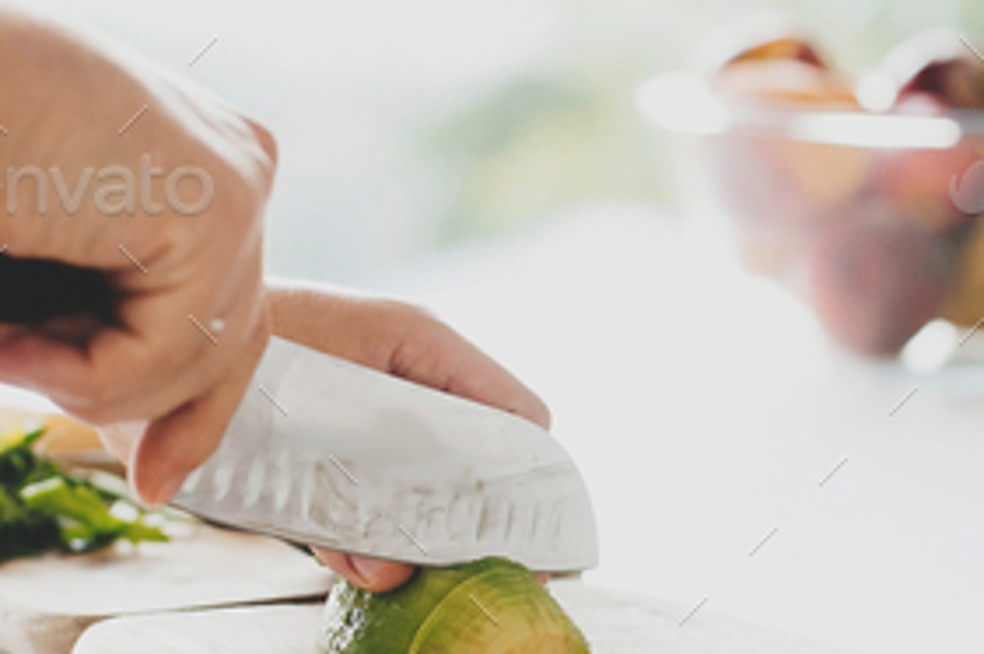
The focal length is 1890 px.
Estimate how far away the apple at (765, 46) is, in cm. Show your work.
Endpoints: (697, 62), (825, 54)
Real span ≈ 11.0 cm
Span in pixels = √((825 − 697)² + (62 − 54)²) = 128 px
Distance from the camera = focal length × real span / span in pixels = 1890 × 11.0 / 128 = 162.4 cm
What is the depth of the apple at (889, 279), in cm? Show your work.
Endpoints: (879, 200), (879, 357)
Real span ≈ 12.5 cm
Span in pixels = 357 − 200 = 157 px
Distance from the camera = focal length × real span / span in pixels = 1890 × 12.5 / 157 = 150.5 cm
